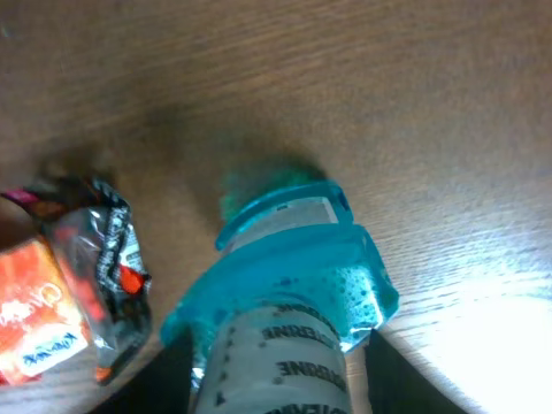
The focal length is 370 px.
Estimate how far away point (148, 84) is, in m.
0.218
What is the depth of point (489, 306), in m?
0.245
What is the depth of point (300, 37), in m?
0.210
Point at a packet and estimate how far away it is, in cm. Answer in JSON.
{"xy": [75, 206], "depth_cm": 21.7}
